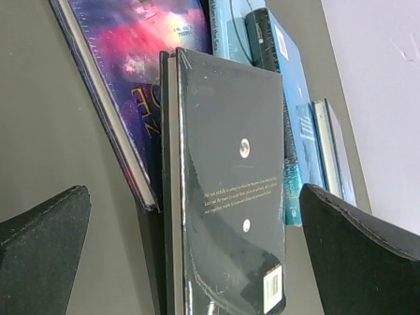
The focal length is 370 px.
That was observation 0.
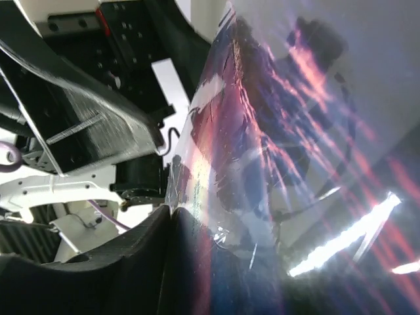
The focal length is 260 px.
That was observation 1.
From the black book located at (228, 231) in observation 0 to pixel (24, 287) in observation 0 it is 18.1 centimeters.
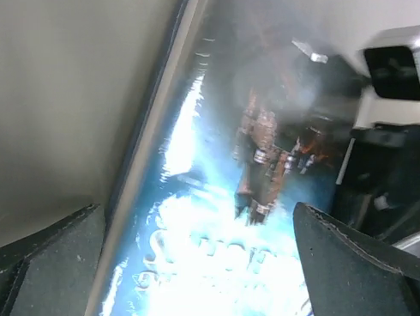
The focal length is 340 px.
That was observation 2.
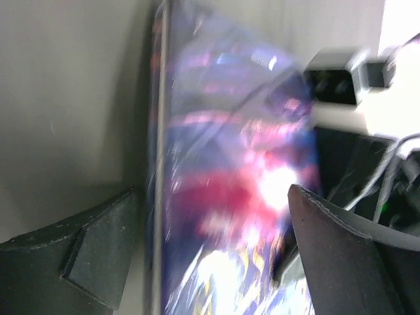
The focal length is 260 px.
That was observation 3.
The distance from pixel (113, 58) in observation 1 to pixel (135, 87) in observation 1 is 2.8 centimeters.
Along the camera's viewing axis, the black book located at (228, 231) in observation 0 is 26.2 centimeters out.
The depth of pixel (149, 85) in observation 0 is 25.3 centimeters.
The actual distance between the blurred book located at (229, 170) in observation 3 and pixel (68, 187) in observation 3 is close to 8.3 centimeters.
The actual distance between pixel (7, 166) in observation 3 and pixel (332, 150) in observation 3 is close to 20.7 centimeters.
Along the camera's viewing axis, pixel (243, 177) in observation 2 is 21.7 centimeters out.
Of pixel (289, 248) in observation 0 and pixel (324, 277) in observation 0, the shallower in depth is pixel (324, 277) in observation 0.
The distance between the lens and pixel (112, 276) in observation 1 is 4.1 centimeters.
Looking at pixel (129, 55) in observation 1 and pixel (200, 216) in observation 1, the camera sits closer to pixel (200, 216) in observation 1.
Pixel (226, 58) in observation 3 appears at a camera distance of 15.4 centimeters.
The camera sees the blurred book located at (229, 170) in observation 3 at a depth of 14.6 centimeters.
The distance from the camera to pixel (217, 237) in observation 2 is 21.1 centimeters.
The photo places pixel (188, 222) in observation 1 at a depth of 9.3 centimeters.
